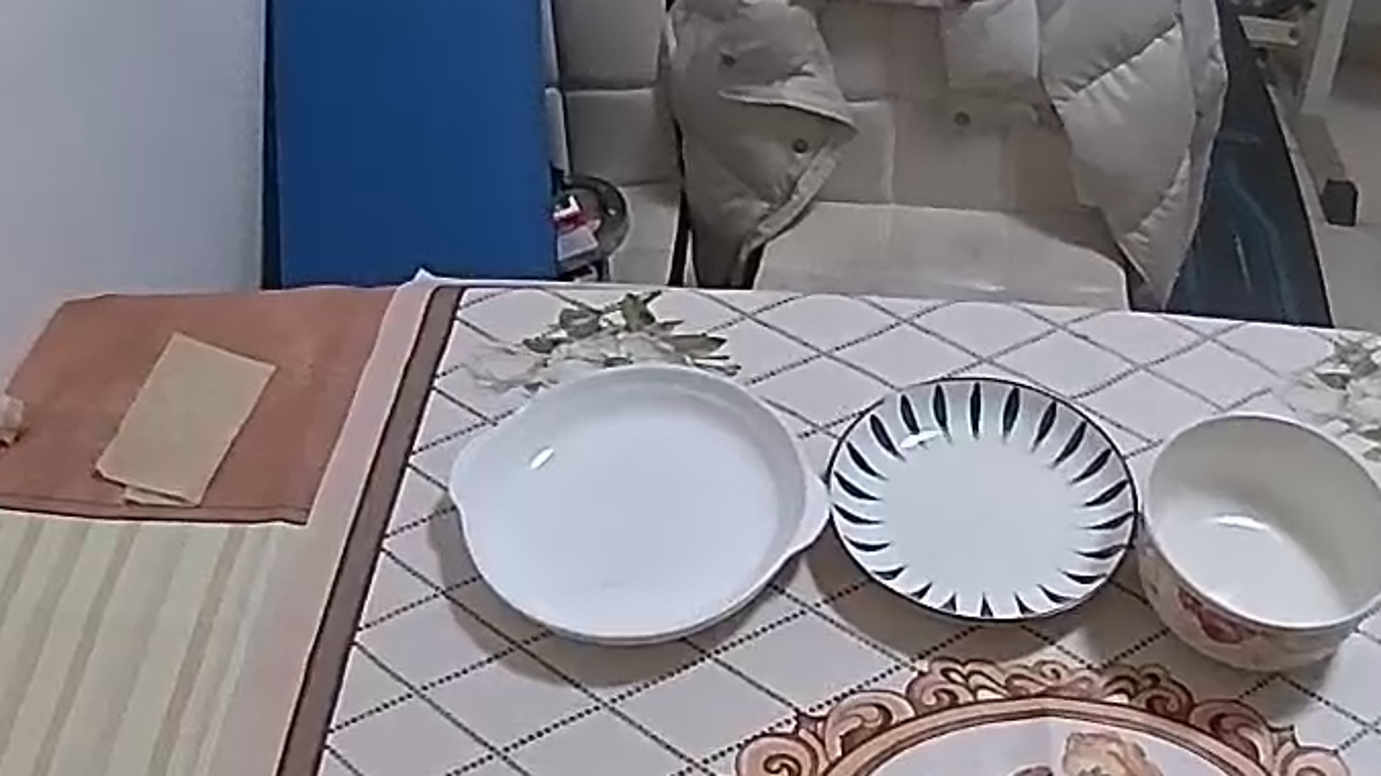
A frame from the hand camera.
> Which lateral direction should the blue-striped plate at (979, 497) be displaced in so that it is horizontally centred in the frame, the camera remaining stationary?
Left.
> Estimate the width of the blue-striped plate at (979, 497): is it below 3 inches? (Y/N)
N.
